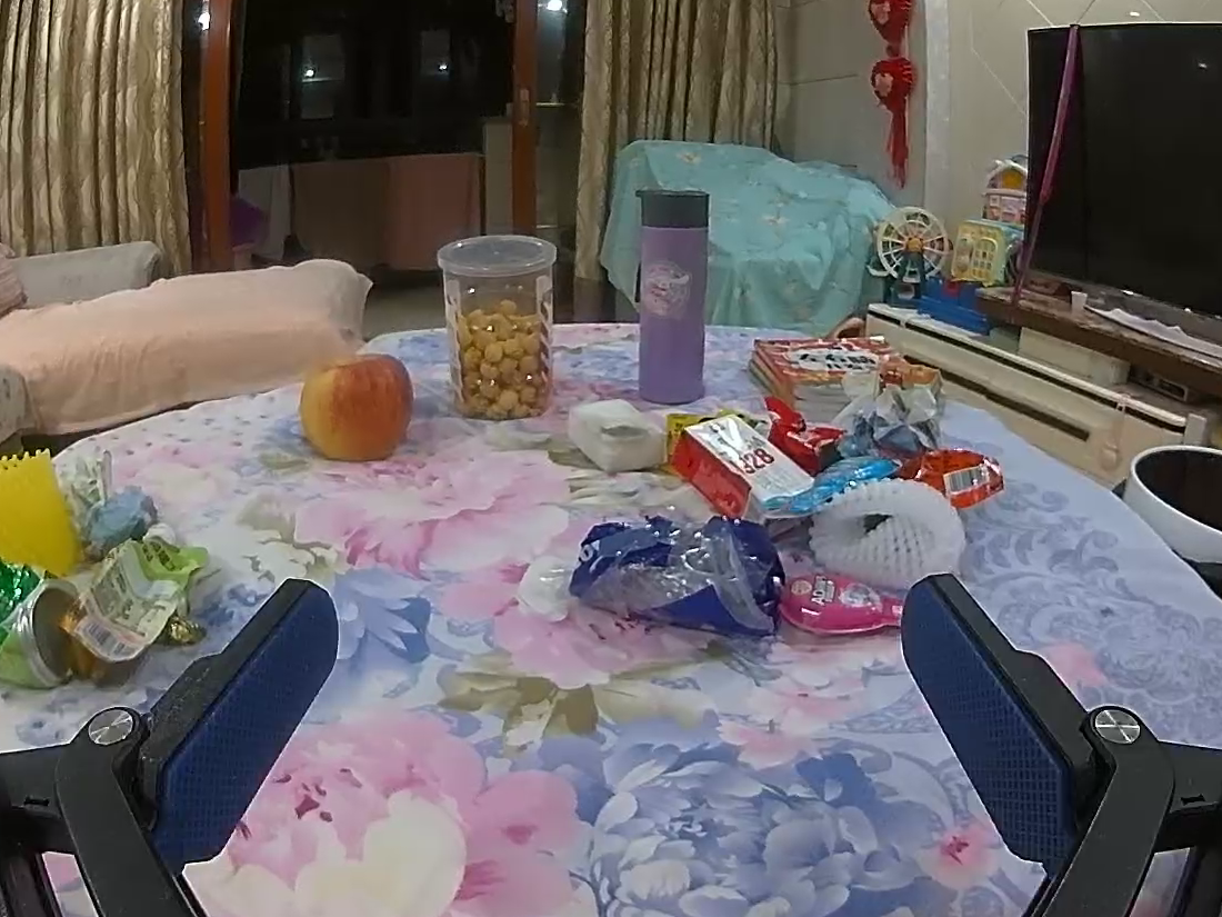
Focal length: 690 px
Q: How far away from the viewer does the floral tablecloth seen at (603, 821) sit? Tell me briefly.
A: Looks like 21.1 centimetres.
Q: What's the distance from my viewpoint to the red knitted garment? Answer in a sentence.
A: I don't see any red knitted garment in this image.
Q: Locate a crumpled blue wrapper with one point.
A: (682, 572)
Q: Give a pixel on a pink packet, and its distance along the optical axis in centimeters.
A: (837, 606), 31.6 centimetres
